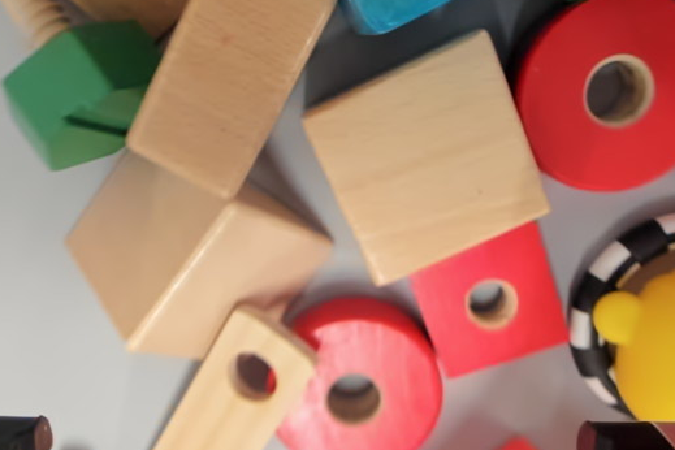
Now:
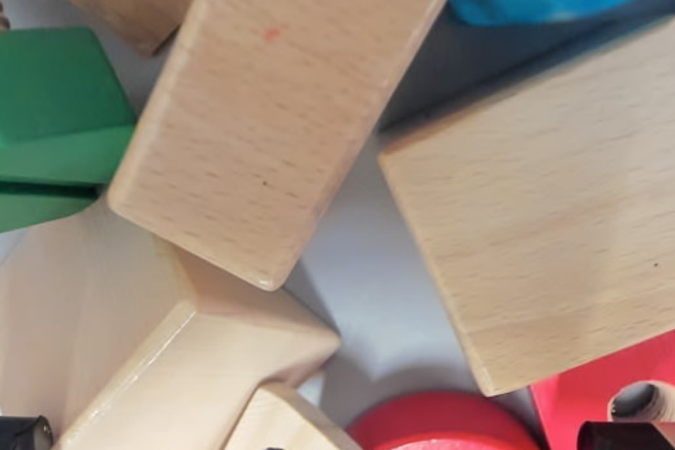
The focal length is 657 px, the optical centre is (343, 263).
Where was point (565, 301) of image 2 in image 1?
[424, 217]
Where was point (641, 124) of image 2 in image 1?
[464, 99]
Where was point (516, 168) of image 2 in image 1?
[388, 128]
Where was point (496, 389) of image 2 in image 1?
[383, 279]
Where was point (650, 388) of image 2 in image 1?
[498, 287]
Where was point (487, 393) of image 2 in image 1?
[378, 282]
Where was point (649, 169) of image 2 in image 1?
[471, 129]
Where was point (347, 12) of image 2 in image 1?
[269, 29]
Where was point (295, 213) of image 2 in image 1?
[241, 148]
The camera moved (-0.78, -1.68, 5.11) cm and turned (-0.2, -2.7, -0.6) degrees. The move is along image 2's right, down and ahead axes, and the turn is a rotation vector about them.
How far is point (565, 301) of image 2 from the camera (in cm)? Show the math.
Match in image 1: (424, 217)
Lens distortion: small
With the camera's turn undone = (424, 217) rotated by (0.2, 2.7, 0.6) degrees = (456, 215)
Disparity in x = 456 - 565 = -109 px
Pixels from centre = 456 - 343 = 113 px
Depth = (focal length · move right - pixels from centre · move ahead) / disparity = (657 · (-0.78) - 113 · 5.11) / (-109) = (-512.46 - 577.43) / (-109) = -1089.89 / (-109) = 10.0 cm
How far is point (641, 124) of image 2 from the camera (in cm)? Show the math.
Match in image 1: (464, 99)
Lens distortion: small
With the camera's turn undone = (464, 99) rotated by (0.2, 2.7, 0.6) degrees = (498, 96)
Disparity in x = 498 - 641 = -143 px
Pixels from centre = 498 - 343 = 155 px
Depth = (focal length · move right - pixels from centre · move ahead) / disparity = (657 · (-0.78) - 155 · 5.11) / (-143) = (-512.46 - 792.05) / (-143) = -1304.51 / (-143) = 9.1 cm
